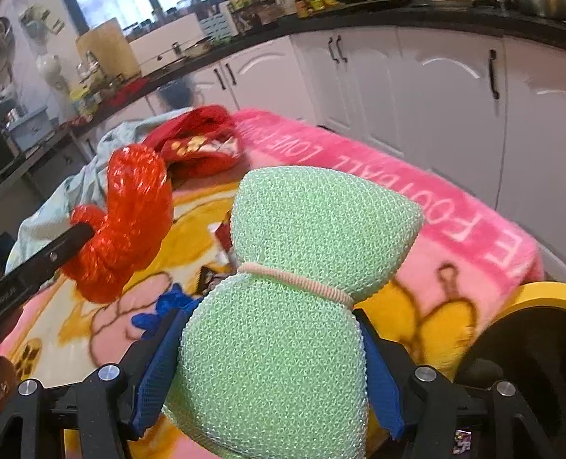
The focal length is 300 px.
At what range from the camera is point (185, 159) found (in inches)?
18.92

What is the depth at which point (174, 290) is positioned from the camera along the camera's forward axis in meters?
0.284

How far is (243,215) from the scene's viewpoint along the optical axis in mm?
120

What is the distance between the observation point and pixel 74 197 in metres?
0.523

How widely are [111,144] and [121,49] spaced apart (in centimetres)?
149.6

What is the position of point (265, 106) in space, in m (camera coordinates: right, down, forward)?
(-0.088, -0.675, 1.545)

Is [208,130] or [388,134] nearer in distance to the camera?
[208,130]

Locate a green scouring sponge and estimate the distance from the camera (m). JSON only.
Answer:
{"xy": [294, 309], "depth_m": 0.095}

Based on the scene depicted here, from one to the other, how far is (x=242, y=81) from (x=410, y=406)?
1613 millimetres

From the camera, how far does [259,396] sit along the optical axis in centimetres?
8.2

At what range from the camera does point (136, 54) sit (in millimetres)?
1574

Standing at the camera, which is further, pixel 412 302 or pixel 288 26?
pixel 288 26

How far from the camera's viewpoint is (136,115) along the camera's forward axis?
1310 mm

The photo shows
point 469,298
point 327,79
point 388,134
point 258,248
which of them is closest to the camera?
point 258,248

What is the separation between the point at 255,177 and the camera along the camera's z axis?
0.131 meters

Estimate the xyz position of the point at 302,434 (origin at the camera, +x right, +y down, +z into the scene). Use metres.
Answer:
(0.007, 0.063, 0.076)

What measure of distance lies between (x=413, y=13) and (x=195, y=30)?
1561mm

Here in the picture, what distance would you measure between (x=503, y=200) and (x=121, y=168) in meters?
0.913
